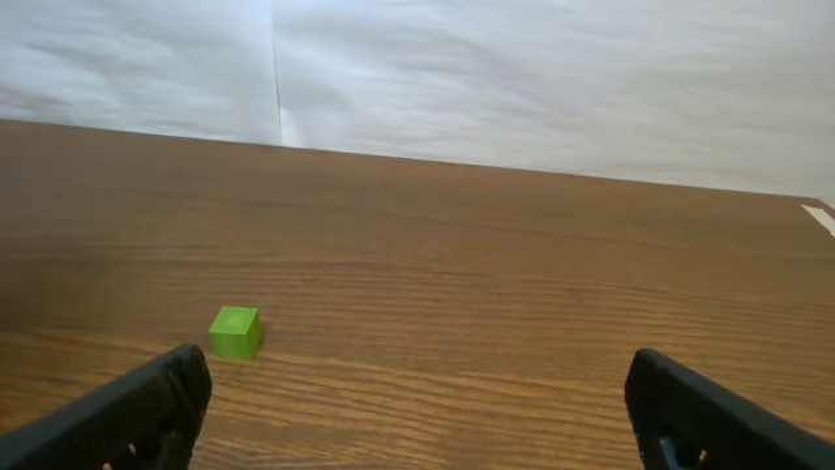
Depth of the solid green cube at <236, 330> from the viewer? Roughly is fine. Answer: about 30 cm
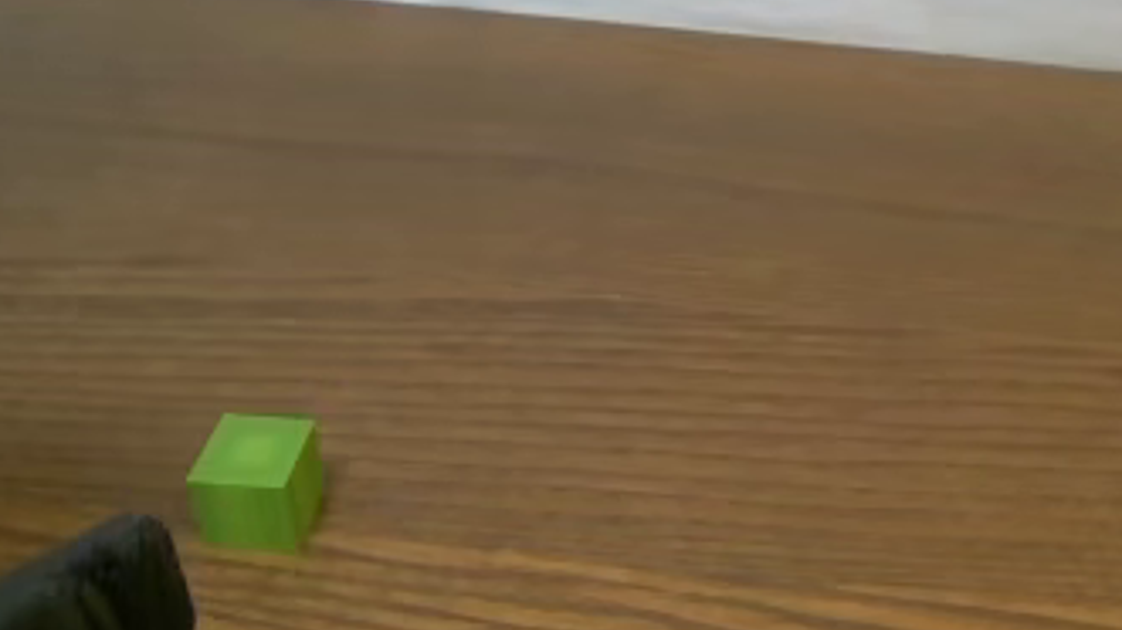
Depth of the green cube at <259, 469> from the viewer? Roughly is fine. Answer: about 30 cm
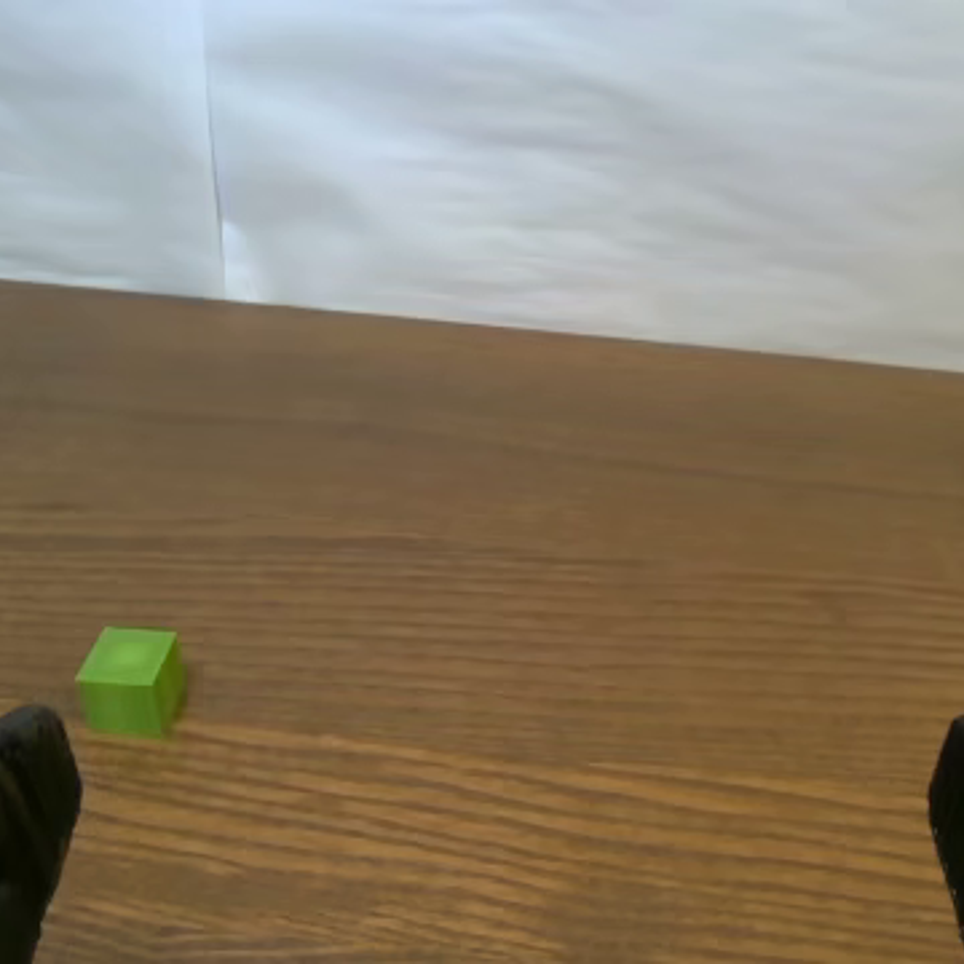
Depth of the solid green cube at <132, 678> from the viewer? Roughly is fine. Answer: about 30 cm
